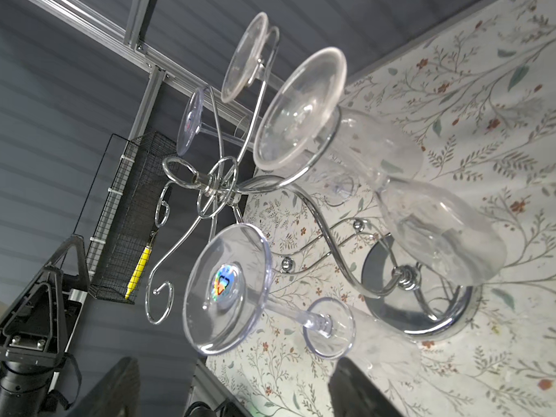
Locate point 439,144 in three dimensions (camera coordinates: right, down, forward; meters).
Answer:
(0.237, -0.089, 0.459)

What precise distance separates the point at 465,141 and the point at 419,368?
0.295 meters

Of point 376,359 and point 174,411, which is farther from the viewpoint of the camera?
point 174,411

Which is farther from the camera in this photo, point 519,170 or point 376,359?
point 376,359

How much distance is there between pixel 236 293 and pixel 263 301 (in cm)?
1.9

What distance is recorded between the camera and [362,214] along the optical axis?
52.1cm

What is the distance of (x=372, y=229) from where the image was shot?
496mm

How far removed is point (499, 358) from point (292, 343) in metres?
0.312

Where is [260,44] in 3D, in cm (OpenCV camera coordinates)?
(-1.4, -11.4, 20.7)

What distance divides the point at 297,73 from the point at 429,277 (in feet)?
1.067

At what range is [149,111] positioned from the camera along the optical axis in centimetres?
73.7

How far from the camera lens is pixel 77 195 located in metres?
0.625

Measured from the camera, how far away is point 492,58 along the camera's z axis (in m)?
0.444

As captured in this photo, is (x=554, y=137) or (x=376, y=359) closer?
(x=554, y=137)

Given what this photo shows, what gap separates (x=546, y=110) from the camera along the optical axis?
377 millimetres

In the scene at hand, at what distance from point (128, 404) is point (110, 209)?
2.301 feet

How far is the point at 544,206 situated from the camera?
13.63 inches

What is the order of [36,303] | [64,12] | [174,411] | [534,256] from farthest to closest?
1. [174,411]
2. [64,12]
3. [534,256]
4. [36,303]

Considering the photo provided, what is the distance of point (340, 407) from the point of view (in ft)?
0.303

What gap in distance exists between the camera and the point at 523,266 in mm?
340

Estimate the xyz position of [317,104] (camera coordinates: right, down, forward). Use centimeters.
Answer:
(1.9, -5.0, 14.9)

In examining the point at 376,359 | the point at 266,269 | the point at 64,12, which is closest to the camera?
the point at 266,269

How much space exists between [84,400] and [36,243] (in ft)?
2.377
